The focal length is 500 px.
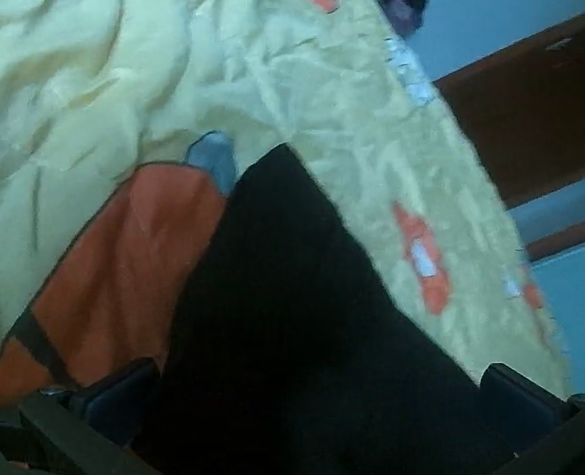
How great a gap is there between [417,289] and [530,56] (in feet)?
8.259

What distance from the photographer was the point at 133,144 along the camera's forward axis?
0.188 m

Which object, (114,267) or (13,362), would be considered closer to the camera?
(13,362)

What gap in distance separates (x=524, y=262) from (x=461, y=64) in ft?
6.842

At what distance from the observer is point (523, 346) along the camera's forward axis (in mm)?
580

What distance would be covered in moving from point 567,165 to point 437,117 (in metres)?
2.511

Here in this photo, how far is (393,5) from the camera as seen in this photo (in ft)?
6.667

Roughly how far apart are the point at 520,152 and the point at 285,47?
2729 millimetres

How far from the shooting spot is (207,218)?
0.209m

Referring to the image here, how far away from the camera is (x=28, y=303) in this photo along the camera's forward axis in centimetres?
12.9

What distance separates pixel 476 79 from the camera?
250.8 centimetres

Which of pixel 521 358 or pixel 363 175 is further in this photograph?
pixel 521 358

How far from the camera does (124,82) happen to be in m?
0.195

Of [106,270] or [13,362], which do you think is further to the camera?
[106,270]

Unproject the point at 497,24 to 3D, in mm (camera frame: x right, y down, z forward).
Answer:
(1055, -1132, 2347)

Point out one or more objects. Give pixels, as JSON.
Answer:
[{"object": "black pants", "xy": [307, 307]}]

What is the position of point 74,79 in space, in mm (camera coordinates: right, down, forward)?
(-83, -60, 173)

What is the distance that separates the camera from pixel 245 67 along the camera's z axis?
0.915ft
